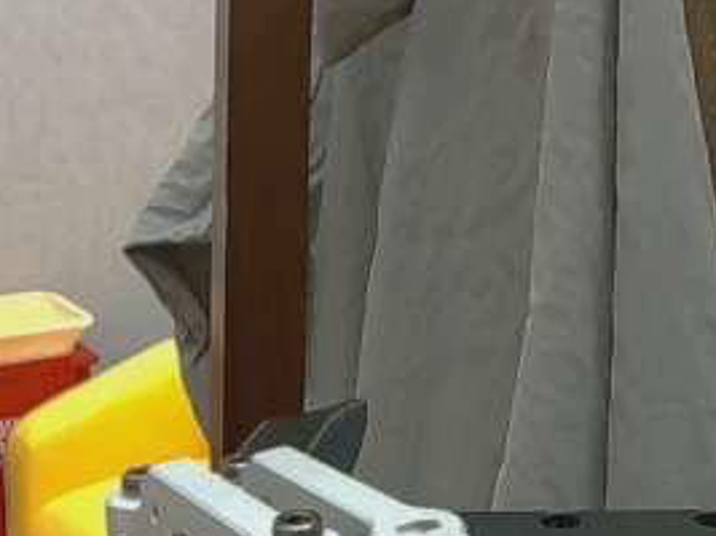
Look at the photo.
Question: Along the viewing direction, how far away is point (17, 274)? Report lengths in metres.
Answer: 2.01 m

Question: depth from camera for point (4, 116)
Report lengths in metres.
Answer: 1.95 m

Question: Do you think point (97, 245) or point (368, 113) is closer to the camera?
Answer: Point (368, 113)

